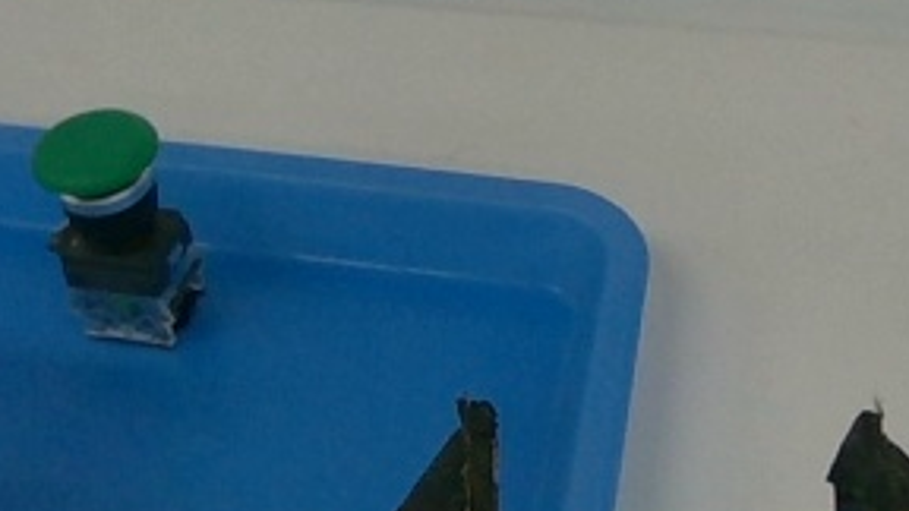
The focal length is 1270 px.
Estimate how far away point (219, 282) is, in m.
0.438
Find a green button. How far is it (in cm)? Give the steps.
Pixel: (99, 152)
Edges: (37, 173), (156, 133)
Apparent size = √((156 − 37)² + (173 − 133)²) = 126 px
Physical size ≈ 3.6 cm
Distance = focal length × physical size / apparent size = 1270 × 3.6 / 126 = 36.3 cm
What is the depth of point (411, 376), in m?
0.406
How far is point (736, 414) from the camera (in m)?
0.397
